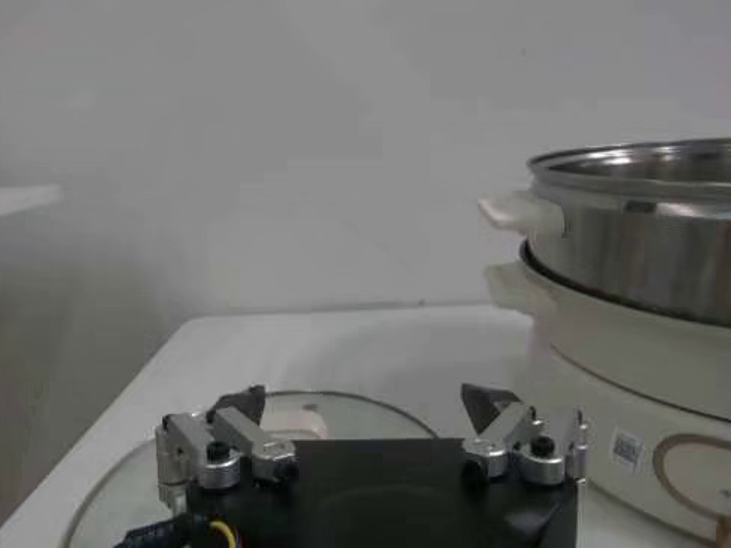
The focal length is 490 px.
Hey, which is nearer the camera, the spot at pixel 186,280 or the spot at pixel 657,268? The spot at pixel 657,268
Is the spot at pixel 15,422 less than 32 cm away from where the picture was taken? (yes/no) No
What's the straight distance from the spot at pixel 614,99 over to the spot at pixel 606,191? Roughly 42 cm
